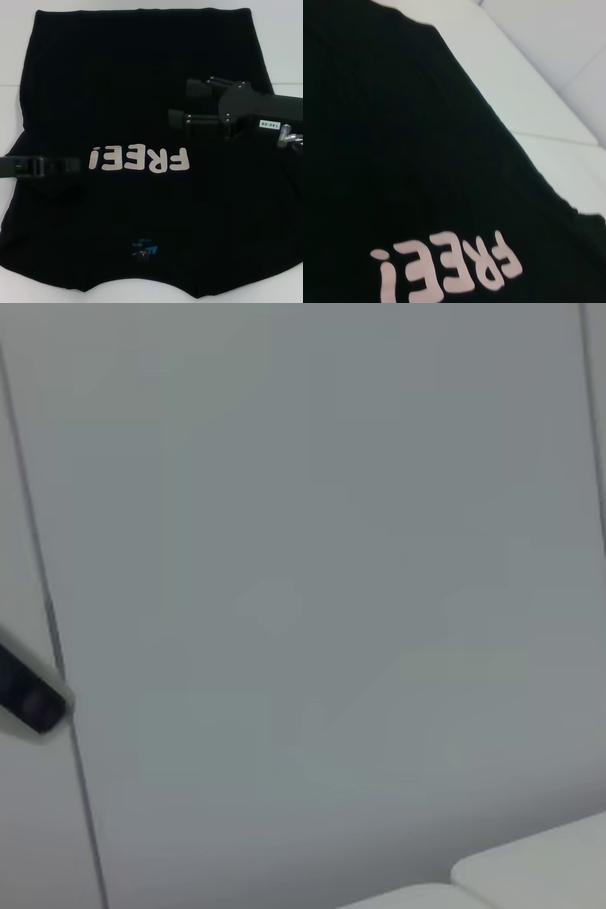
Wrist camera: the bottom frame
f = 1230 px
Need depth of the grey panelled wall at (333, 501) from the camera.
Answer: about 816 millimetres
Taking depth into account, what's the distance between point (239, 803) and the grey panelled wall at (333, 501)?
Answer: about 211 millimetres
For this image, is point (76, 544) less than 400 millimetres away from the camera? (yes/no)
Answer: no
What's the camera depth reading for point (158, 357)?
Answer: about 762 millimetres
does point (239, 803) exceed 380 millimetres in distance from the camera
(yes/no)
Answer: yes
Point (64, 571) closer than 600 millimetres to the lens? (yes/no)
Answer: no
What distance is point (215, 512) from the camera at?
Answer: about 790 millimetres
